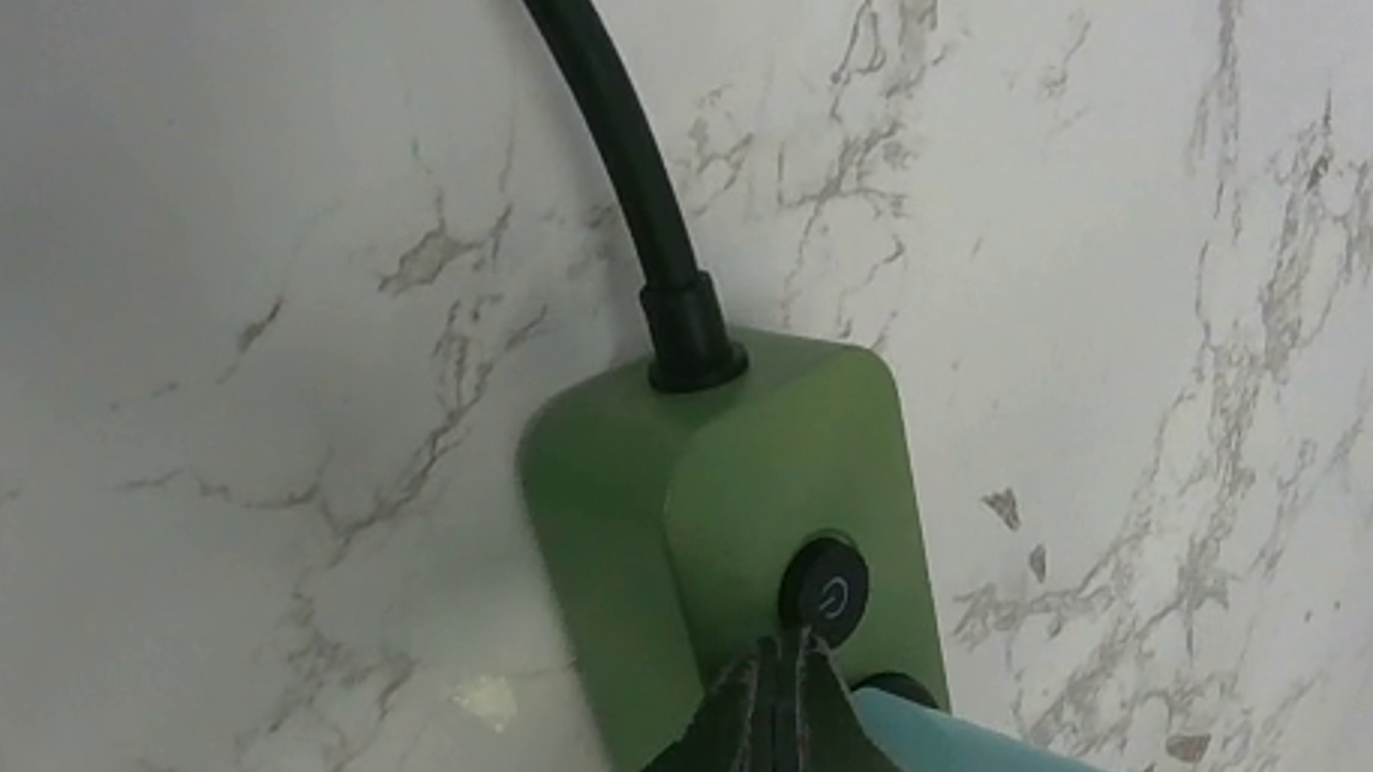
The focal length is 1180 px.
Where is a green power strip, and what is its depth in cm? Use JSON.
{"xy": [671, 503], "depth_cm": 13.8}
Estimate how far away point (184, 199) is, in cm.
12.3
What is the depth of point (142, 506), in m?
0.127
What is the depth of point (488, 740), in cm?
16.5
